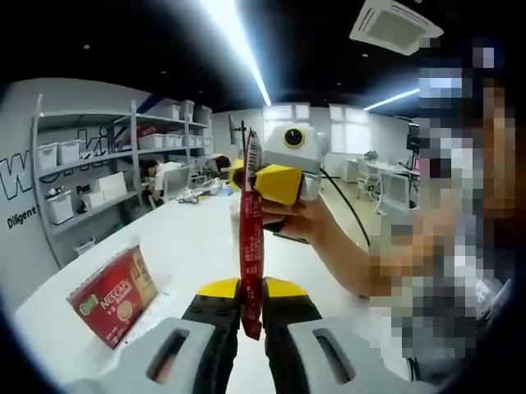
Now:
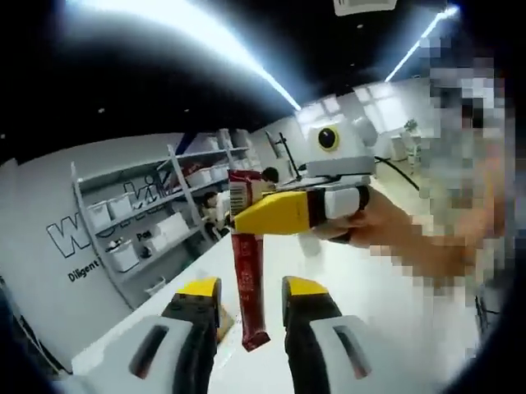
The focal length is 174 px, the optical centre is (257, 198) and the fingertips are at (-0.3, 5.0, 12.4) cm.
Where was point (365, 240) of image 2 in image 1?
[297, 232]
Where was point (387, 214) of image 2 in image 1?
[320, 213]
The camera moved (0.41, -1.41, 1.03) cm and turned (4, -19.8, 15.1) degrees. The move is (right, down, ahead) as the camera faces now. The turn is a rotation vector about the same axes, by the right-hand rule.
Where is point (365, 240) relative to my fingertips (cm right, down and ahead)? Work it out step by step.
Same point in image 1: (297, 232)
Lens distortion: too large to triangulate
Depth by eye ≈ 17.5 cm
Right of the camera ≈ 13.0 cm
Down from the camera ≈ 5.1 cm
From the fingertips = (right, down, depth) - fingertips = (13.0, 5.1, 17.5) - (-0.3, 5.0, 12.4) = (13.3, 0.1, 5.1) cm
Is that point where the fingertips would close? no
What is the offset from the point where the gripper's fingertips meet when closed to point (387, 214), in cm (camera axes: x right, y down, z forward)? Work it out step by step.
Same point in image 1: (320, 213)
Lens distortion: too large to triangulate
Depth by eye ≈ 14.8 cm
Right of the camera ≈ 14.1 cm
Down from the camera ≈ 1.8 cm
From the fingertips = (right, down, depth) - fingertips = (14.1, 1.8, 14.8) - (-0.3, 5.0, 12.4) = (14.4, -3.2, 2.4) cm
Is that point where the fingertips would close? no
